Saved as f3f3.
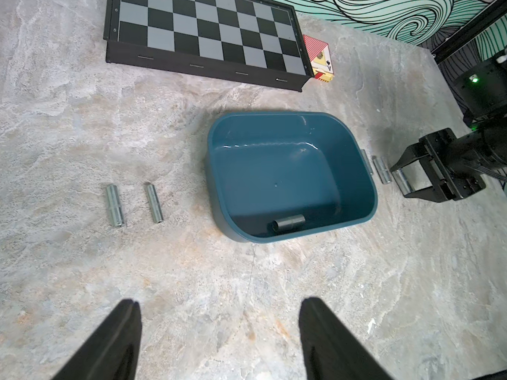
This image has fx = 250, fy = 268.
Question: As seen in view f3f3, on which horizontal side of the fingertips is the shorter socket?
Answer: left

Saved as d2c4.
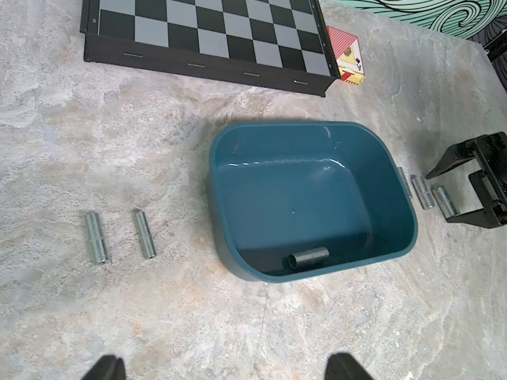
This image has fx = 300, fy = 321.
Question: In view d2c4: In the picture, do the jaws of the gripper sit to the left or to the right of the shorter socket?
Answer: right

